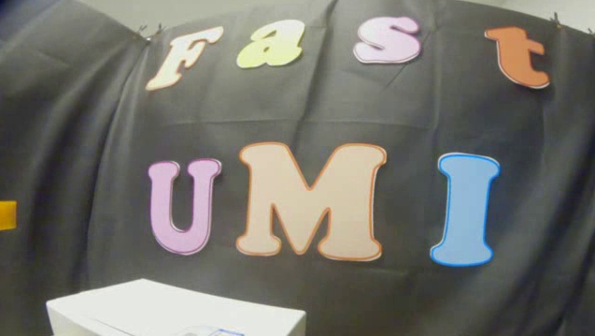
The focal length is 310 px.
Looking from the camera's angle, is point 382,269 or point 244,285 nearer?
point 382,269

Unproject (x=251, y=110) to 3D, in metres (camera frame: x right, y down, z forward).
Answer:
(-0.140, -0.196, 0.880)

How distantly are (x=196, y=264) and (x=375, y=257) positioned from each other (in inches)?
20.30

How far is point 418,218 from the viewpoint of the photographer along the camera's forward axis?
66.9 cm

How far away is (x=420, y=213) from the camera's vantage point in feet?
2.198

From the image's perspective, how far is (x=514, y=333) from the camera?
519 millimetres

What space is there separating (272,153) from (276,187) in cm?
10.7

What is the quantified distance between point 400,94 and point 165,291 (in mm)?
798

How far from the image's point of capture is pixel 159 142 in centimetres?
94.0

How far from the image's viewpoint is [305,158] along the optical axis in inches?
31.04

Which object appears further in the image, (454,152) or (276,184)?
(276,184)

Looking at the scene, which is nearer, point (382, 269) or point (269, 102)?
point (382, 269)

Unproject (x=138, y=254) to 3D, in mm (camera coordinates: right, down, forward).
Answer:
(-540, 275, 856)

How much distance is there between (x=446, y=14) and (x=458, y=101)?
16.43 inches

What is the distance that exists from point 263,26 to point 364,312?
1094 millimetres

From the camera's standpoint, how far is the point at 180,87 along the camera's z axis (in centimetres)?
98.5

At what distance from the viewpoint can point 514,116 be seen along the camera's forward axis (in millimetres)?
656

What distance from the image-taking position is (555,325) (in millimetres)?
476

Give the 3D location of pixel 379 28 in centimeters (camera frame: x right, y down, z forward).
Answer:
(22.8, -53.3, 86.5)

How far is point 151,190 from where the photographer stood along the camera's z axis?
0.892 meters

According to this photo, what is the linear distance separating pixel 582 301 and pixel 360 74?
0.970 m
